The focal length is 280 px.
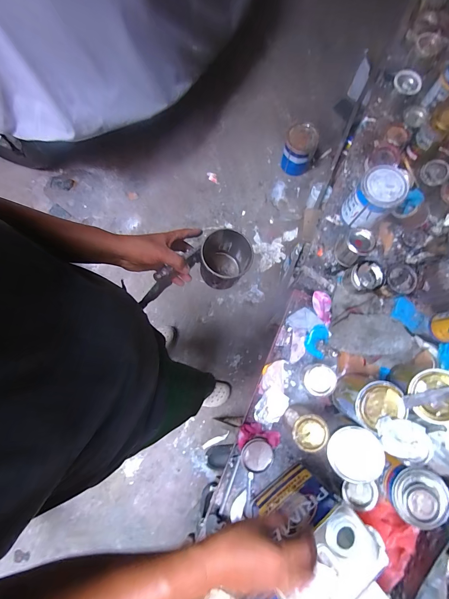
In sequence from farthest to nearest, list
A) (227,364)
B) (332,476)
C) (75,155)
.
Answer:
(75,155) → (227,364) → (332,476)

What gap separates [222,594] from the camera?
619 millimetres

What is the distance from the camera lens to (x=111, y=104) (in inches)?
39.61

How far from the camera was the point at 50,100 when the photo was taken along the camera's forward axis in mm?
930

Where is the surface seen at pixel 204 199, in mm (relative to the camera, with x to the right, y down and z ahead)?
(-106, -542, 1535)

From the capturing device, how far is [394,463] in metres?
0.601

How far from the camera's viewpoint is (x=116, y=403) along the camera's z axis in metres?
0.349

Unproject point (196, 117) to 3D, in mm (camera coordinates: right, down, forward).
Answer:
(-155, -1001, 1563)

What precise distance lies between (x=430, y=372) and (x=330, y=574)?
395 millimetres

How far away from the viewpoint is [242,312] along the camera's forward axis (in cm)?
143.2

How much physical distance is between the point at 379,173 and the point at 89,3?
94.2 cm

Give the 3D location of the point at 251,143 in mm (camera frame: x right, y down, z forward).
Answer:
(143, -840, 1529)

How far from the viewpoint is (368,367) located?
2.287 ft

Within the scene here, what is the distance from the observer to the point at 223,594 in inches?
24.36

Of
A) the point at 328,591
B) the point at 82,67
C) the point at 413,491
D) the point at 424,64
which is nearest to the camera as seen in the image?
the point at 328,591

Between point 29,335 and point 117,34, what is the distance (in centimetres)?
107.3

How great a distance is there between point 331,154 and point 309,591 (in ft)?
5.418

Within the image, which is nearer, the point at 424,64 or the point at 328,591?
the point at 328,591

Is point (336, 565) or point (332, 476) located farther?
point (332, 476)

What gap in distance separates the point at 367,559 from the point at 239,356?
3.149 feet

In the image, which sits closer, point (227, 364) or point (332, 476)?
point (332, 476)

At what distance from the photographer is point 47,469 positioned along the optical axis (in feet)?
0.763

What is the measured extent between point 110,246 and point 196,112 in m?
1.450
